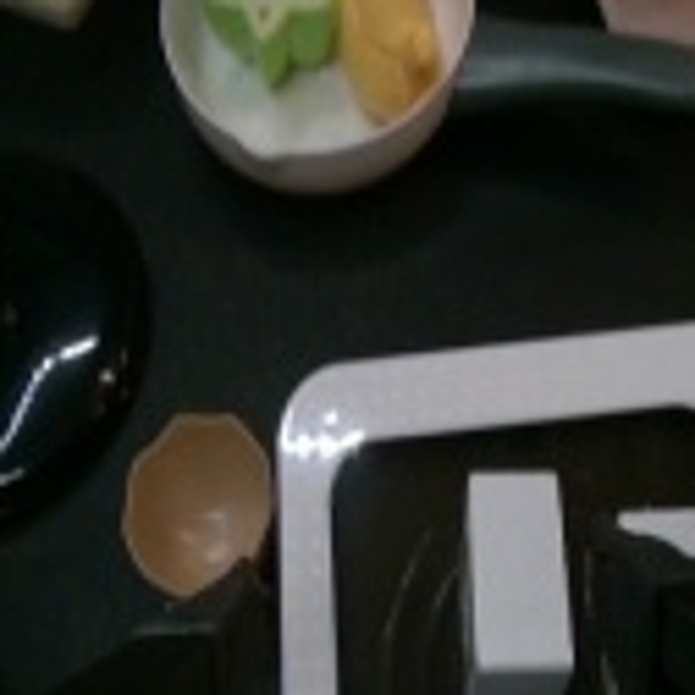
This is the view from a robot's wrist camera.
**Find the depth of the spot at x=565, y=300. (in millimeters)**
309 millimeters

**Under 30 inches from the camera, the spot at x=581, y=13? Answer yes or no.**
Yes

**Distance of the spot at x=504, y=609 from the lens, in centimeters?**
20.2 centimeters

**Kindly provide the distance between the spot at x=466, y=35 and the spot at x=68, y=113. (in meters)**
0.164 meters

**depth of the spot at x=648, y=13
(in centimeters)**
36.7 centimeters

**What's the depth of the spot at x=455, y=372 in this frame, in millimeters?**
262 millimeters

